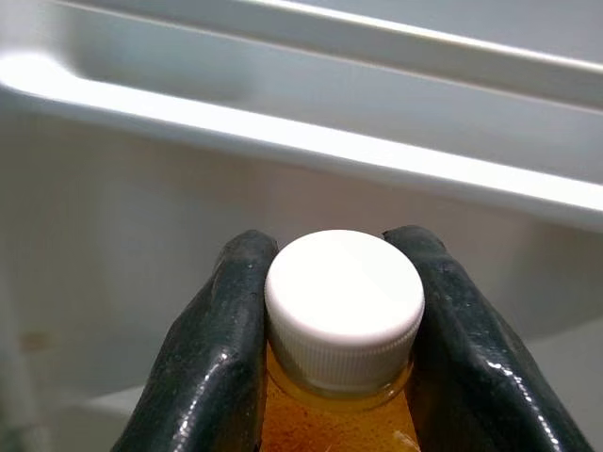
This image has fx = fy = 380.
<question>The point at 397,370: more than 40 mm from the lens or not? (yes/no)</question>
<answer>Yes</answer>
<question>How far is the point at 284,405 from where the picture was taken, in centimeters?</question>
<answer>7.1 cm</answer>
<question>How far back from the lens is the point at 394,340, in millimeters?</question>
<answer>61 mm</answer>
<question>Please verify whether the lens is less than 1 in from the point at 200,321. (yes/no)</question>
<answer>No</answer>
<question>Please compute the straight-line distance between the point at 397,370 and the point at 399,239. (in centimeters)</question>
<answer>2.9 cm</answer>
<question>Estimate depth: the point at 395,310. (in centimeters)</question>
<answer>6.3 cm</answer>
